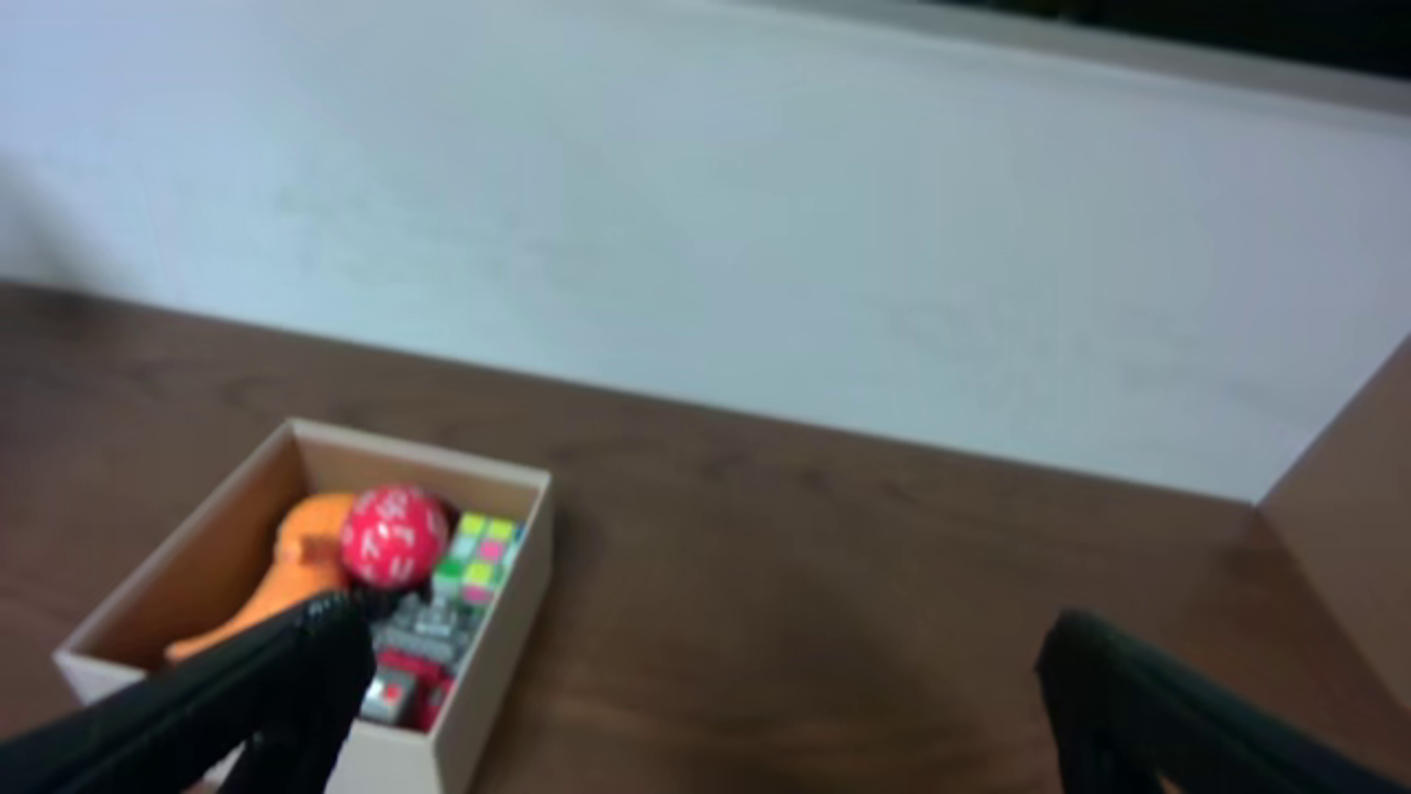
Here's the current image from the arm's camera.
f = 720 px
For a two-finger grasp, how wide is the ball?
A) 0.06m
B) 0.13m
C) 0.04m
D) 0.09m
Answer:
A
Camera distance of the ball?
A) 0.65m
B) 0.43m
C) 0.28m
Answer:
B
